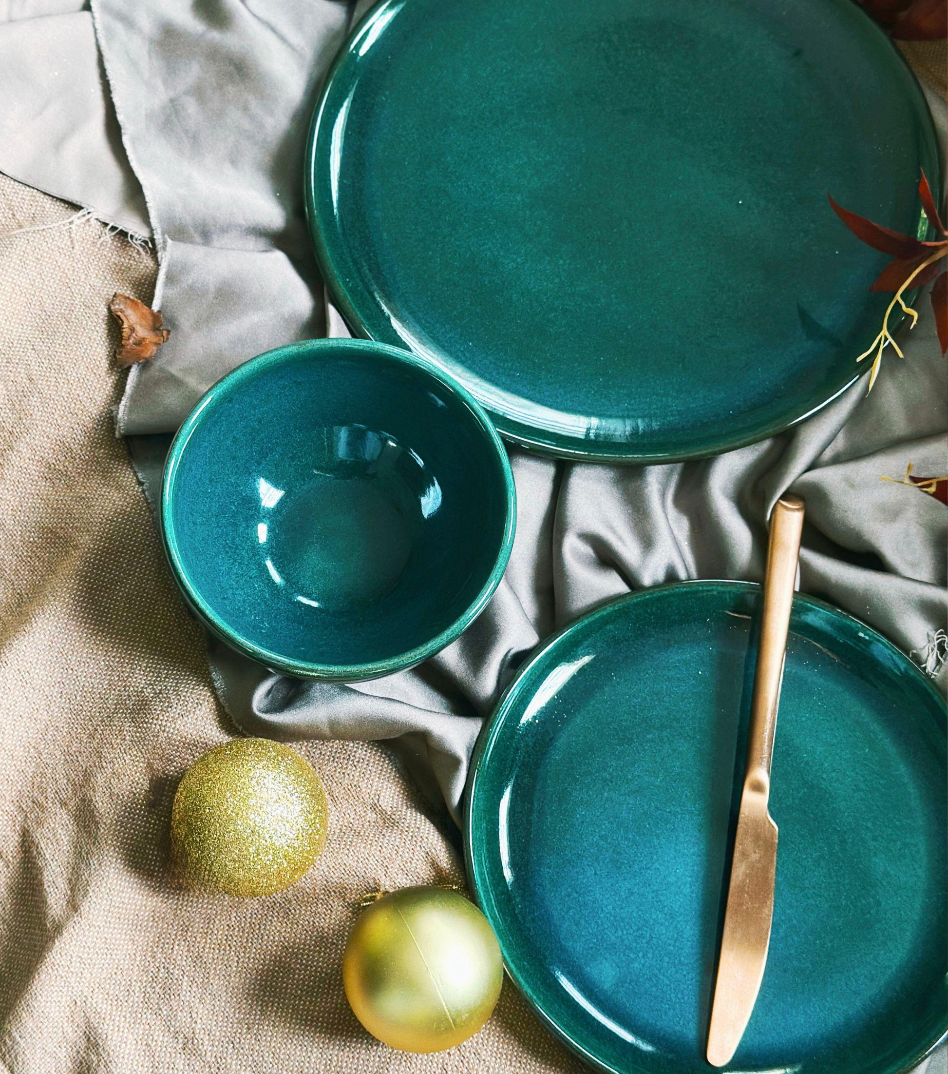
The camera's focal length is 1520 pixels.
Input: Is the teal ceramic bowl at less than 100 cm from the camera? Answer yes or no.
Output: Yes
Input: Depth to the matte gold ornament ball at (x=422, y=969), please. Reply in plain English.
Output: Close to 55.7 cm.
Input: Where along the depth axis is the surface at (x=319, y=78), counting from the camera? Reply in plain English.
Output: I'd estimate 65.8 cm.
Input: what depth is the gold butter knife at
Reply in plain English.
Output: About 60.2 cm from the camera.
